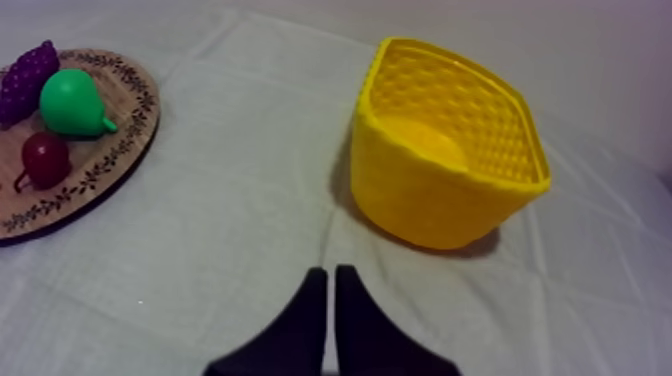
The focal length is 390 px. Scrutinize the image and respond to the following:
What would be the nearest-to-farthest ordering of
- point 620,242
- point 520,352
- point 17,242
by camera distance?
1. point 17,242
2. point 520,352
3. point 620,242

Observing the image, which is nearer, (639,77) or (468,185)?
(468,185)

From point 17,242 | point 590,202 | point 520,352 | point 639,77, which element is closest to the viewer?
point 17,242

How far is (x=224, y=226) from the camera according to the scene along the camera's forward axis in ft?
1.01

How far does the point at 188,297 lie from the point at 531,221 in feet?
1.22

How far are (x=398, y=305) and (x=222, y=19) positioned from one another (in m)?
0.51

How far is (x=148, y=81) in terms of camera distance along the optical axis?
1.286ft

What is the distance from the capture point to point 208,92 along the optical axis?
423 millimetres

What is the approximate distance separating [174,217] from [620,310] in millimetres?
486

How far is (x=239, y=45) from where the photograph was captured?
0.51m

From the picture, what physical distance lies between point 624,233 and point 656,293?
0.11m

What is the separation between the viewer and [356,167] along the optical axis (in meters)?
0.33

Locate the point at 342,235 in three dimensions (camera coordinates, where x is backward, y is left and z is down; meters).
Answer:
(-0.336, 0.004, 0.040)

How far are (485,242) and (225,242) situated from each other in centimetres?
25.0

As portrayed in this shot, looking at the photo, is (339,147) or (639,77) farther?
(639,77)

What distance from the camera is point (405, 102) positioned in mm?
461

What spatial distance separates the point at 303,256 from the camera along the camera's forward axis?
0.31m

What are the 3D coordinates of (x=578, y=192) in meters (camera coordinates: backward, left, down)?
(-0.498, -0.339, 0.005)

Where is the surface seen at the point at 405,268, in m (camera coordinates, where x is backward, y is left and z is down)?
(-0.328, -0.050, 0.069)

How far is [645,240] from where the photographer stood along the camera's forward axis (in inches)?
18.69

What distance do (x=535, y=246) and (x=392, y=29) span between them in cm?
40.9

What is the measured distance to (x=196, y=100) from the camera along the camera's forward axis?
1.338ft

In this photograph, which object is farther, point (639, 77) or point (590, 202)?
point (639, 77)
